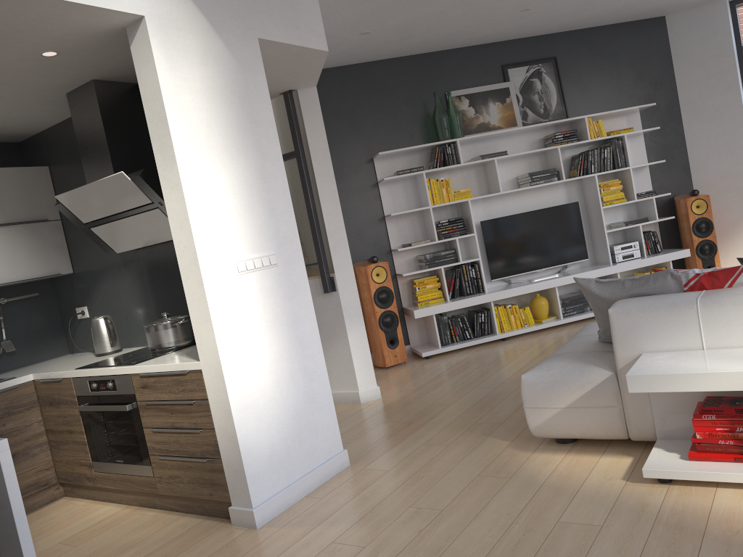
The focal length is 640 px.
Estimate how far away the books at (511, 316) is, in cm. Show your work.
Opposite edges: (506, 304), (514, 329)
Real size ≈ 26.7 cm
Size in pixels = √((514 - 506)² + (329 - 304)²) = 26 px
Distance from the camera = focal length × real size / size in pixels = 640 × 26.7 / 26 = 657.2 cm
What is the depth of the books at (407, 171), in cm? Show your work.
Opposite edges: (394, 173), (424, 168)
Real size ≈ 30.1 cm
Size in pixels = √((424 - 394)² + (173 - 168)²) = 30 px
Distance from the camera = focal length × real size / size in pixels = 640 × 30.1 / 30 = 642.1 cm
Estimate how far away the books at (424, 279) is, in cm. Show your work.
Opposite edges: (413, 281), (438, 278)
Real size ≈ 25.6 cm
Size in pixels = √((438 - 413)² + (281 - 278)²) = 25 px
Distance from the camera = focal length × real size / size in pixels = 640 × 25.6 / 25 = 655.4 cm
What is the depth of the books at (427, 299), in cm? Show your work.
Opposite edges: (414, 301), (443, 297)
Real size ≈ 29.5 cm
Size in pixels = √((443 - 414)² + (301 - 297)²) = 29 px
Distance from the camera = focal length × real size / size in pixels = 640 × 29.5 / 29 = 651.0 cm
